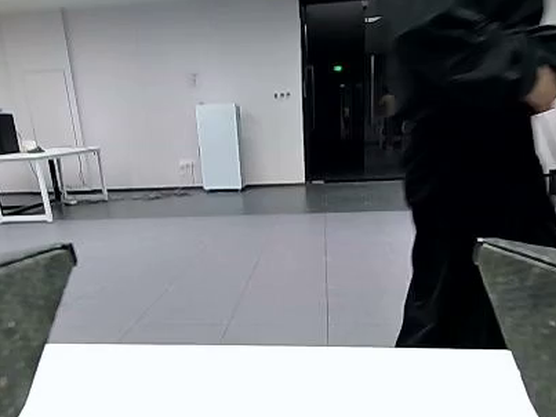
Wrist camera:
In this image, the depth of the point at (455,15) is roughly 68.5 centimeters.
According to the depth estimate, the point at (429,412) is 35.9 centimeters from the camera.
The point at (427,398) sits 37.6 centimeters from the camera.
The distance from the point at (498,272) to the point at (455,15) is 72.2 centimeters.
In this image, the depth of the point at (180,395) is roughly 40.7 centimeters.
